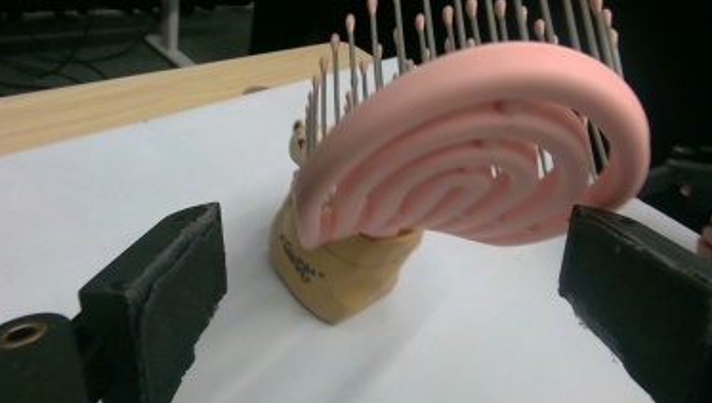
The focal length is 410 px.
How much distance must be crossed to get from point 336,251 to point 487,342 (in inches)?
5.24

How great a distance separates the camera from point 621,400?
10.61 inches

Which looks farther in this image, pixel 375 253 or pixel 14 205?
pixel 14 205

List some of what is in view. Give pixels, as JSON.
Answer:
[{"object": "brush", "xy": [485, 149]}]

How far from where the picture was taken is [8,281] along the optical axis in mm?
208

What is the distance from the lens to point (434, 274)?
30.3 centimetres

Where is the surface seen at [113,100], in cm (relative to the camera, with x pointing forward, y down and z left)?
(37.3, -9.2, 22.1)

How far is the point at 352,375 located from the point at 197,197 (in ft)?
0.52

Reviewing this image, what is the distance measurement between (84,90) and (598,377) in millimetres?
472

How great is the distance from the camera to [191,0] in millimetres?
2009

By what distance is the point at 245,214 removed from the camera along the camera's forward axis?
0.29 meters

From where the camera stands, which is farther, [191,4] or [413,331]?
[191,4]

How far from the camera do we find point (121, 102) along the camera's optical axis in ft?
1.22

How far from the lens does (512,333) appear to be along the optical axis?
0.28 meters

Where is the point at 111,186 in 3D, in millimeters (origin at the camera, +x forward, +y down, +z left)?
(273, -10, 162)

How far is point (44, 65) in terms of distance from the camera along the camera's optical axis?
1446mm

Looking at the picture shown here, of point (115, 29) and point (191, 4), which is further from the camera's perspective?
point (191, 4)

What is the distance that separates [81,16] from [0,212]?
6.520 ft
